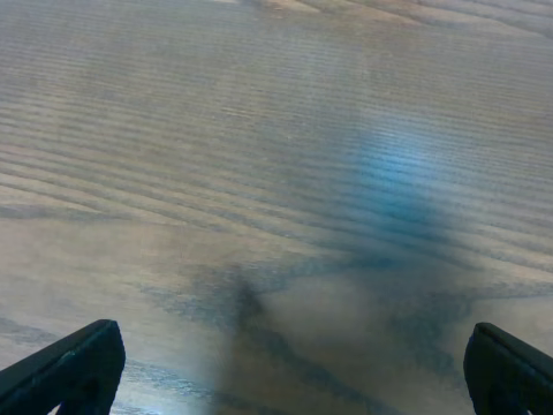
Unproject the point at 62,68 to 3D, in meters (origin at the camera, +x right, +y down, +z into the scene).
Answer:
(-0.143, -0.093, 0.254)

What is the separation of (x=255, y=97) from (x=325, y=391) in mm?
172

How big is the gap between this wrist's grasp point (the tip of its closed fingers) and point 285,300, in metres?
0.09

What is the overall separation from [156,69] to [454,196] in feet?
0.67

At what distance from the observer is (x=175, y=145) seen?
0.736ft

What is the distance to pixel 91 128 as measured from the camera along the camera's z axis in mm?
232

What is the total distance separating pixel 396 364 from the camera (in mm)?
169

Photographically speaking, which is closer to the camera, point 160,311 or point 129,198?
point 160,311

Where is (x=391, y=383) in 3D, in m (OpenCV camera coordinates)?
(0.052, 0.079, 0.165)

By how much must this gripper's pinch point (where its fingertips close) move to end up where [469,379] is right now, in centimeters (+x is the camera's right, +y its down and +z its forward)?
(4.5, 0.9, -0.4)

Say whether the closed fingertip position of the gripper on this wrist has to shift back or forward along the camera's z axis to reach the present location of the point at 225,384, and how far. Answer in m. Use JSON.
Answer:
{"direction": "forward", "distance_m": 0.073}

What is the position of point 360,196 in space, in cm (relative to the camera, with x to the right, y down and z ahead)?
(4.6, -0.6, 20.6)

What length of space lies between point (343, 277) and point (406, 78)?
141 millimetres

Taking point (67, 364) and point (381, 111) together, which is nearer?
point (67, 364)

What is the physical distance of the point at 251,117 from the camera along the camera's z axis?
0.23m

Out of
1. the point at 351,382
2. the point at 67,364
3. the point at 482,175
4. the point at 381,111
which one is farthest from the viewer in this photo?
the point at 381,111

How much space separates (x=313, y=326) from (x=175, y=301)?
68 millimetres

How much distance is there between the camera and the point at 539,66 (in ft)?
0.80

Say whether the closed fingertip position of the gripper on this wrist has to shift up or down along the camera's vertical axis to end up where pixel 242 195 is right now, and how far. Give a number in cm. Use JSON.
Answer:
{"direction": "up", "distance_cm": 4.1}

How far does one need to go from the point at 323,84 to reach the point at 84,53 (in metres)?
0.16

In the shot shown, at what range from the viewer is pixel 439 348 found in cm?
17.1

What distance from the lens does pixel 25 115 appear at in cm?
23.8

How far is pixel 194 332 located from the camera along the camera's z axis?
0.18 metres

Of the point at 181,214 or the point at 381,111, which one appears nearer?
the point at 181,214

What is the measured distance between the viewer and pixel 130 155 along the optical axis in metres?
0.22

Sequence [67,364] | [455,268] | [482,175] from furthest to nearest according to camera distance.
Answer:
[482,175]
[455,268]
[67,364]

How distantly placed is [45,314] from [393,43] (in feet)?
0.87
